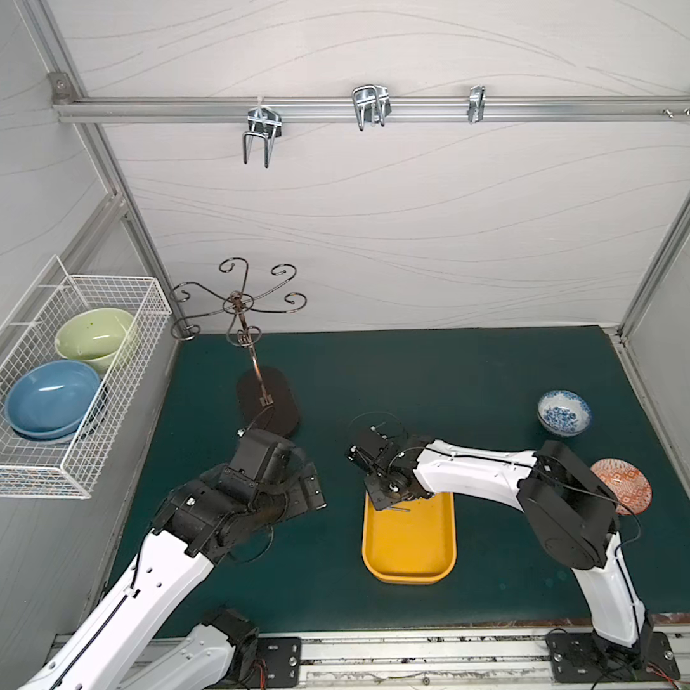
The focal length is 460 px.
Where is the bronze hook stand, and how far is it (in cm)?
(268, 402), 107.2 cm
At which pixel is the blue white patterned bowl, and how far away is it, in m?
(565, 413), 1.059 m
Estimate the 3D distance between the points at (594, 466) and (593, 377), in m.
0.302
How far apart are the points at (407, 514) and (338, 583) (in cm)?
17.8
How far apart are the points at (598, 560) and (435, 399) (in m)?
0.580
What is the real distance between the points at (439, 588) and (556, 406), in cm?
48.3
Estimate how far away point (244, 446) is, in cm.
56.2
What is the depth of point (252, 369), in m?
0.948
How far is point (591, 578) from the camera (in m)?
0.554
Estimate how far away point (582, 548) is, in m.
0.515
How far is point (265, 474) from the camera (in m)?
0.563
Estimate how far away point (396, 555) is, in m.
0.859
